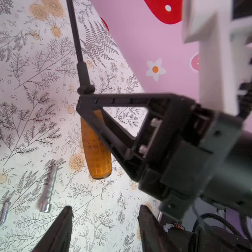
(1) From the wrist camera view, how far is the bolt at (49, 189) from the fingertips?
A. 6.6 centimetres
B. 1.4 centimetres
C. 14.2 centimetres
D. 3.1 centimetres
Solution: C.
